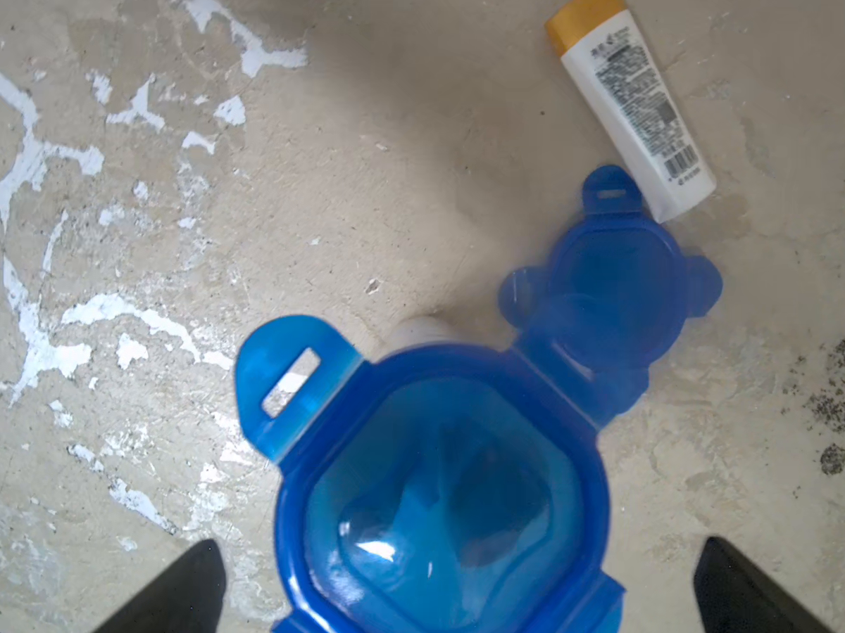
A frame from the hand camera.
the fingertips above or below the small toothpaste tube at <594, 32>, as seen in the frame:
below
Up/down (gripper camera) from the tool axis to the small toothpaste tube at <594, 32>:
up
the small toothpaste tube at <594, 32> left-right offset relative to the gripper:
right: 6.8 cm
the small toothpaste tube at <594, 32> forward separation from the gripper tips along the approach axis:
21.0 cm
